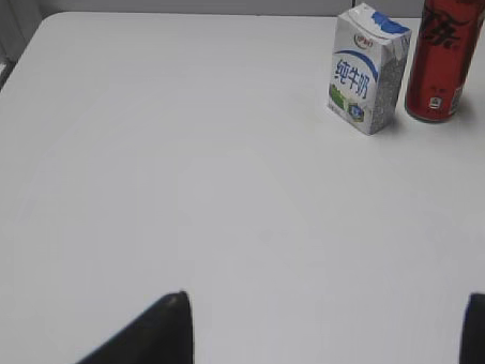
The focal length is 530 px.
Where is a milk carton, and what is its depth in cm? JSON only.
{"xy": [370, 43], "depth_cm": 44.8}
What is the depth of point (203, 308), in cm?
37.3
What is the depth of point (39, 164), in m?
0.467
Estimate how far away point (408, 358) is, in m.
0.355
